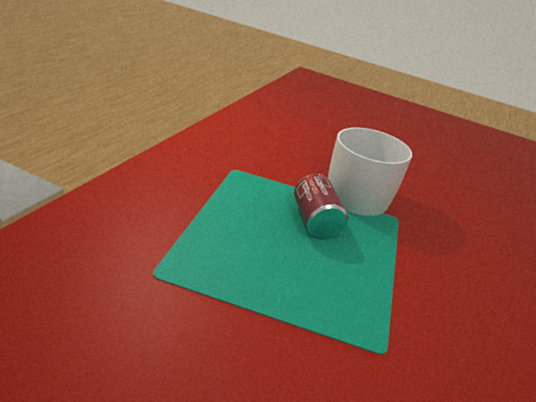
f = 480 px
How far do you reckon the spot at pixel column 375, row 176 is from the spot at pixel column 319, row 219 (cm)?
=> 15.0
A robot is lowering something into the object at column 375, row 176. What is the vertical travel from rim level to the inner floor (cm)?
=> 12.0
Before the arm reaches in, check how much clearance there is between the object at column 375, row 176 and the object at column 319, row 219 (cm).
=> 2.0
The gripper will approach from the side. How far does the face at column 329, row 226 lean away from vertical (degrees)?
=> 0
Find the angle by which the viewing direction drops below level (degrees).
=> 32
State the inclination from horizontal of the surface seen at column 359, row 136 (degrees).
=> 90
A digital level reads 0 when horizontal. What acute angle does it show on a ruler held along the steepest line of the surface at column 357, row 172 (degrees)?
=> 89
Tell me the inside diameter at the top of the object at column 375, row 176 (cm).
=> 14.0
